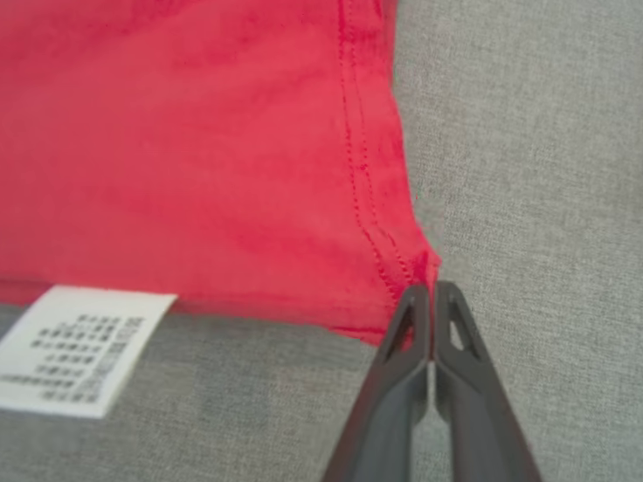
the surface at 10,142 depth value: 17.9 cm
the surface at 300,476 depth value: 15.8 cm
the surface at 286,474 depth value: 15.9 cm
the surface at 410,156 depth value: 18.4 cm
